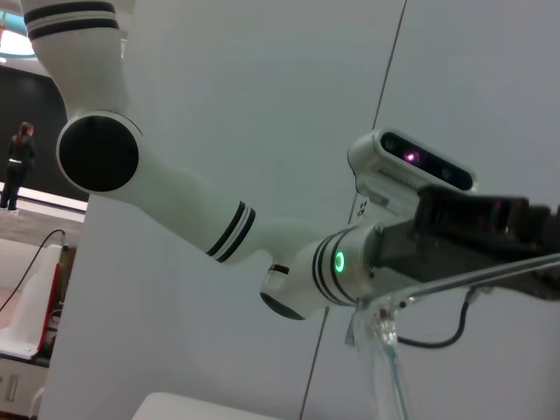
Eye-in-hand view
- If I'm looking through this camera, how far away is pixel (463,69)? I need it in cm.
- 78.9 cm
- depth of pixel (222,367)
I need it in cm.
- 82.3 cm
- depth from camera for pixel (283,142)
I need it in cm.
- 79.6 cm
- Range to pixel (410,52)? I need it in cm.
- 79.0 cm
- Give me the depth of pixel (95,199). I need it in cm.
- 81.3 cm
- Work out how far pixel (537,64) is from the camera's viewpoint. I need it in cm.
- 78.6 cm
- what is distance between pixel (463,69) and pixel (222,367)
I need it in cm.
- 57.9 cm
